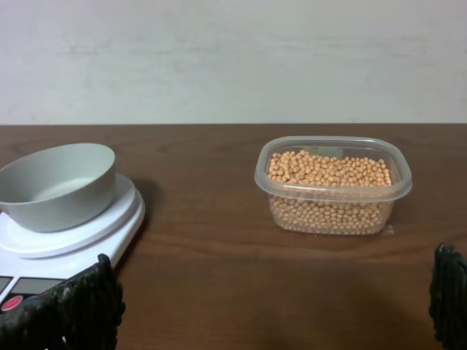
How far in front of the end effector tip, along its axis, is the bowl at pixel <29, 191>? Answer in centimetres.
about 23.9 cm
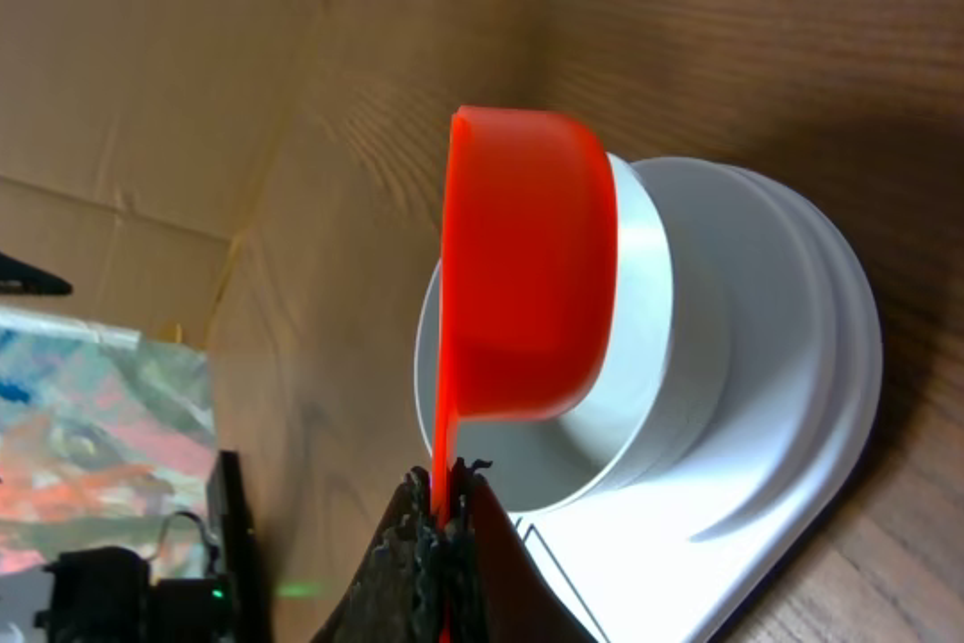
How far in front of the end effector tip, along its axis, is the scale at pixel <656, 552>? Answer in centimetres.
about 7.5 cm
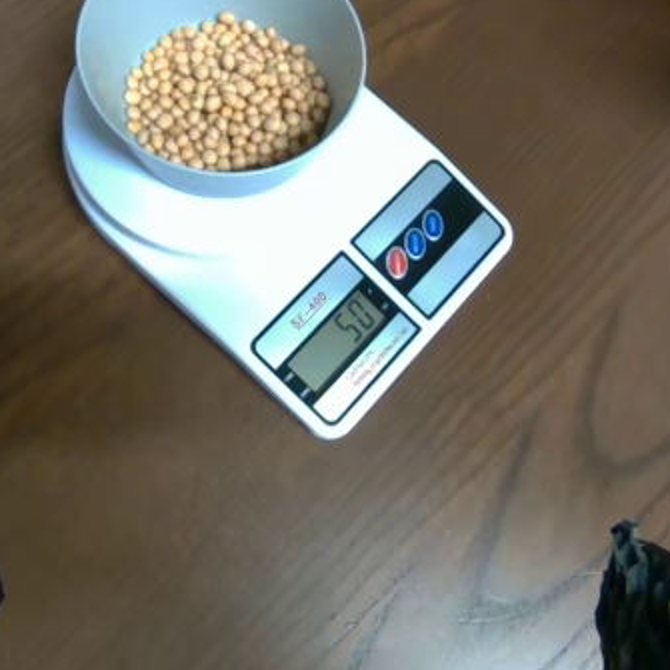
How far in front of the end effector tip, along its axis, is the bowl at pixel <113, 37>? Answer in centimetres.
about 24.7 cm
